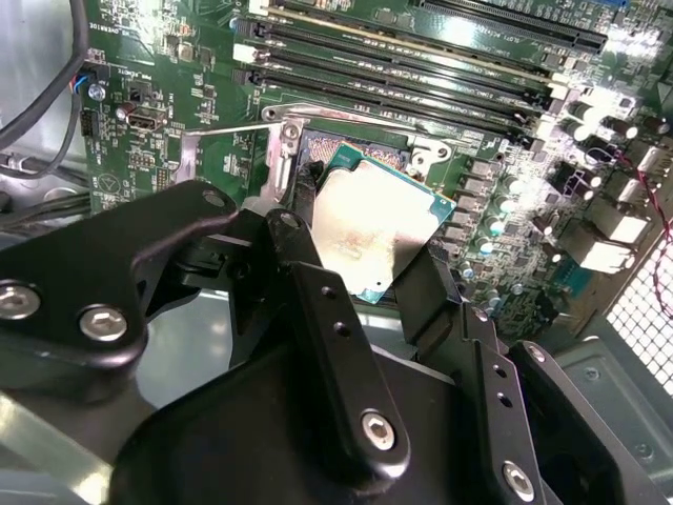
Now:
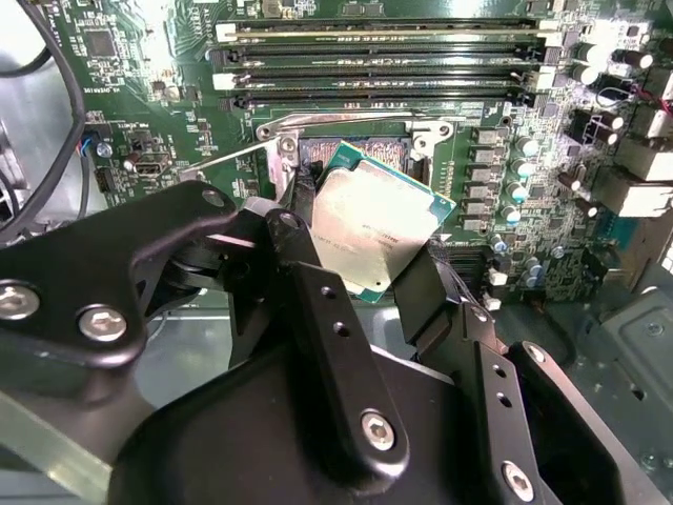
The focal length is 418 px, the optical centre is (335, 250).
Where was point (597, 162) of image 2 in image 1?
[569, 214]
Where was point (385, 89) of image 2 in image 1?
[397, 100]
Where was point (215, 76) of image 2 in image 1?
[236, 45]
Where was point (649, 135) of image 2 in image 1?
[619, 198]
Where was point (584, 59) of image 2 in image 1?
[580, 117]
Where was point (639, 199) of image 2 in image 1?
[601, 254]
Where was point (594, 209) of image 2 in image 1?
[558, 256]
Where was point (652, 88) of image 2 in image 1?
[631, 157]
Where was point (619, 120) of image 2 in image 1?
[598, 179]
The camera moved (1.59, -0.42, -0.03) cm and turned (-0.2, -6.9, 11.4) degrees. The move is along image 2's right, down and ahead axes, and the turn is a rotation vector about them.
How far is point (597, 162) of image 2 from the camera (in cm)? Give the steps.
In image 1: (569, 214)
Lens distortion: small
Corrected for the turn = (569, 214) rotated by (0.2, 6.9, -11.4) degrees = (627, 155)
Shift in x = 627 - 597 = 30 px
Pixels from centre = 627 - 335 = 292 px
Depth = (focal length × move right - pixels from centre × move ahead) / shift = (418 × 1.59 - 292 × (-0.03)) / 30 = (664.62 - (-8.76)) / 30 = 673.38 / 30 = 22.4 cm
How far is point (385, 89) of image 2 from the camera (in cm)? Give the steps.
In image 1: (397, 100)
Lens distortion: small
Corrected for the turn = (397, 100) rotated by (0.2, 6.9, -11.4) degrees = (417, 81)
Shift in x = 417 - 385 = 32 px
Pixels from centre = 417 - 335 = 82 px
Depth = (focal length × move right - pixels from centre × move ahead) / shift = (418 × 1.59 - 82 × (-0.03)) / 32 = (664.62 - (-2.46)) / 32 = 667.08 / 32 = 20.8 cm
